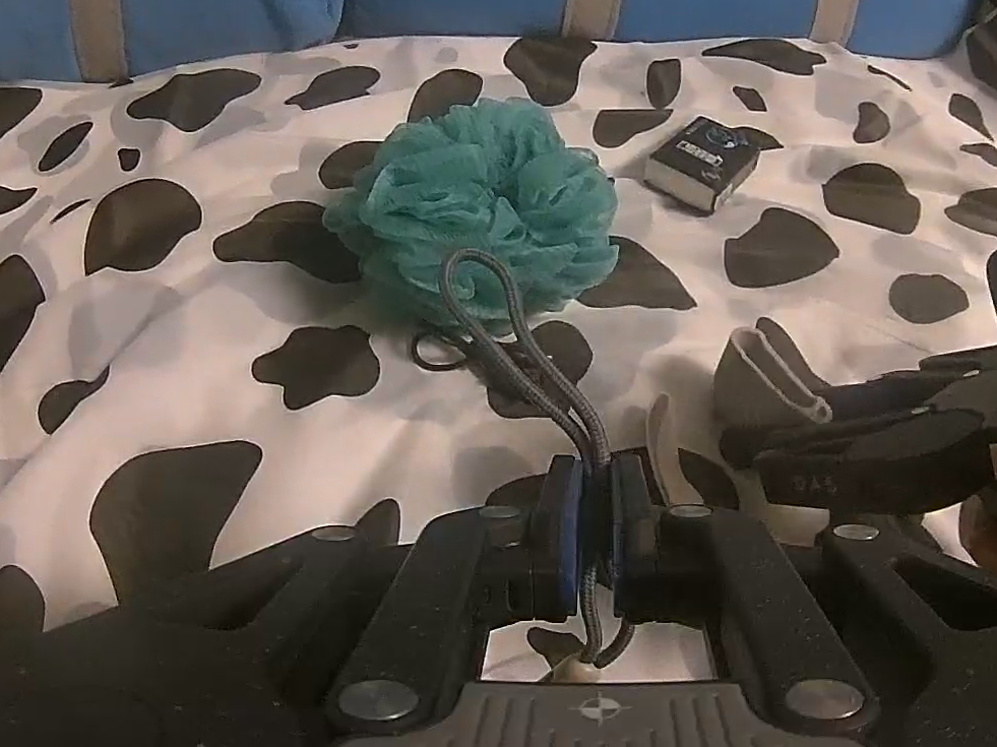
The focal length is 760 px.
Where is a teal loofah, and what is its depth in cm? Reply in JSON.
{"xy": [489, 177], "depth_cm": 33.0}
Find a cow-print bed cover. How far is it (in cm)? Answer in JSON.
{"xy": [94, 361], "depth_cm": 30.7}
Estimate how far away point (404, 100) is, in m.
0.483
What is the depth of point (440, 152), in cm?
32.4
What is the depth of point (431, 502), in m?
0.292
